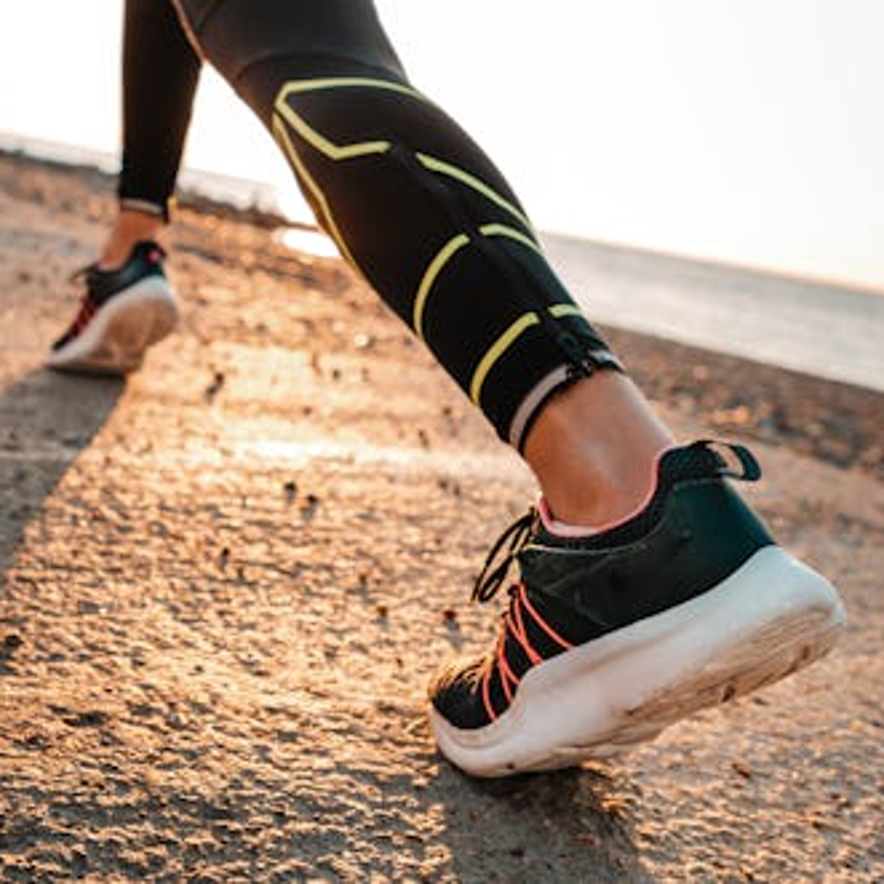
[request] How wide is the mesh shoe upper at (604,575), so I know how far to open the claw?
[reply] 7.5 cm
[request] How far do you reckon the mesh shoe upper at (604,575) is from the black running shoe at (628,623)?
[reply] 2.7 cm
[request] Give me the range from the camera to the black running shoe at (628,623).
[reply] 67.4 cm
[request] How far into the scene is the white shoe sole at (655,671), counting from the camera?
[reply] 66.2 cm
